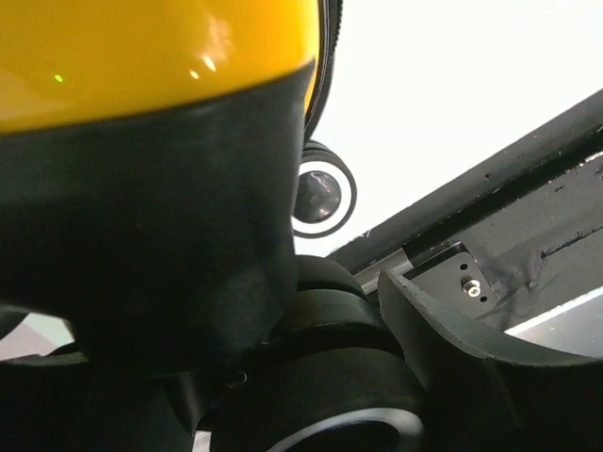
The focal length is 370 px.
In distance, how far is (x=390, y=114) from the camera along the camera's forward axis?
0.249 m

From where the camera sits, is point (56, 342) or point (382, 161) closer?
point (382, 161)

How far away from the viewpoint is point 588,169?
0.268 meters

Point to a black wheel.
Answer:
(325, 373)

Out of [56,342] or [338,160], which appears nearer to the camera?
[338,160]

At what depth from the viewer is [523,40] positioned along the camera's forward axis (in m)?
0.230

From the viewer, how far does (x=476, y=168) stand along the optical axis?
0.273m

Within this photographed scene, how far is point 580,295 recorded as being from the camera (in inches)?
12.48

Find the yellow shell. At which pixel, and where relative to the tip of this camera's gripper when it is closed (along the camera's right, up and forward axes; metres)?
(141,56), offset (-0.019, 0.039, -0.104)

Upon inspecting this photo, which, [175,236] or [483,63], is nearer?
[175,236]

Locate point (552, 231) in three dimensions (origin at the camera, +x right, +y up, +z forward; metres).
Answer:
(0.197, -0.002, 0.290)

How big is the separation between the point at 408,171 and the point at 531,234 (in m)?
0.117

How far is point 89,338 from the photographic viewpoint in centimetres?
6.9

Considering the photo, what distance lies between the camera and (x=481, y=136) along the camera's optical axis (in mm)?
257

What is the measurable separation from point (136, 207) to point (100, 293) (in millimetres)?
19

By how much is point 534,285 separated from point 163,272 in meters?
0.336

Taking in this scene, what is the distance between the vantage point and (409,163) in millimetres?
266

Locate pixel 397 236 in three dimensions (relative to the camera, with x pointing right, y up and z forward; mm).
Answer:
(76, -6, 303)
